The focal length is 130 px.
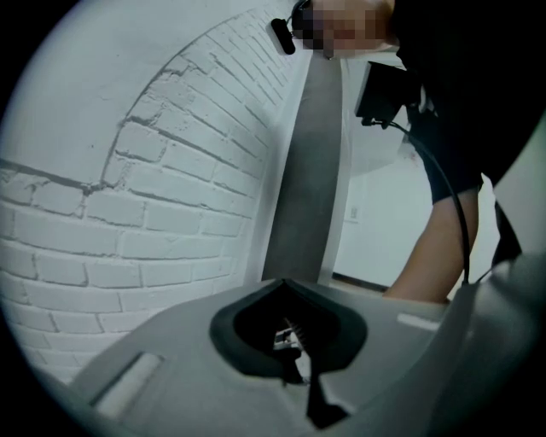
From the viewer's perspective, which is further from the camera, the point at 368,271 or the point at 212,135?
the point at 368,271

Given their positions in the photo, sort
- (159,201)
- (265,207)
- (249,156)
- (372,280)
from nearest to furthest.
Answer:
(159,201), (249,156), (265,207), (372,280)

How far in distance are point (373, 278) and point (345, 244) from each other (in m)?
0.795

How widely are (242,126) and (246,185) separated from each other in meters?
0.178

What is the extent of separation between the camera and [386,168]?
178.9cm

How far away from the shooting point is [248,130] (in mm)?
344

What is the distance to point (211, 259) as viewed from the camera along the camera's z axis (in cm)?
31.8

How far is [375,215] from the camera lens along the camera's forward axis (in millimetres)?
1865

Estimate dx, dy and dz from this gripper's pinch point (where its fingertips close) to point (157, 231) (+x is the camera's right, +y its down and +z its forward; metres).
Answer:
(-0.243, -0.026, 0.097)

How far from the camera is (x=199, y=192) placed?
270 mm

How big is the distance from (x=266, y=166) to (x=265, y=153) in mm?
46

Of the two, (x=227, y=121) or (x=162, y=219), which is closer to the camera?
(x=162, y=219)

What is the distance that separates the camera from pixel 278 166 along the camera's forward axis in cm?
46.6

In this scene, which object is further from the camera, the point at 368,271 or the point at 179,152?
the point at 368,271

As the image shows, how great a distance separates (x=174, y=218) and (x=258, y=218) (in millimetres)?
248

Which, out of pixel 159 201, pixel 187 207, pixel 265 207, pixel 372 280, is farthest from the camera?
pixel 372 280

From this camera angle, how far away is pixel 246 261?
1.378 feet

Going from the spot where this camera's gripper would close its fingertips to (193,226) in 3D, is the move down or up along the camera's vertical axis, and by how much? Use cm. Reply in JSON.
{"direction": "up", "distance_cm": 3.3}

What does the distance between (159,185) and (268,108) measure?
0.433 m

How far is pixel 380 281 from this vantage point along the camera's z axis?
1699 mm

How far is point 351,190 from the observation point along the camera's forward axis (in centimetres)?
211.1

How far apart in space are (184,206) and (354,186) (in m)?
2.543

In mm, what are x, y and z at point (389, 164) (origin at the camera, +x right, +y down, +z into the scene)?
(2080, -970, 1756)

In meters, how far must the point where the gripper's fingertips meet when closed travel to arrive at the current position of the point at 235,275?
0.336

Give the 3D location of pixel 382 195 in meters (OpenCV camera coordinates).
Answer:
(1.881, -0.399, 1.824)

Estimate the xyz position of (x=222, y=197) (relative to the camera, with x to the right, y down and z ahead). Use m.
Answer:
(-0.135, -0.053, 0.321)

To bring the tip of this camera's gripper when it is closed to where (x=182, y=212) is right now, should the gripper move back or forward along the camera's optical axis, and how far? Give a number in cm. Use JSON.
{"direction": "forward", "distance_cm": 13.8}
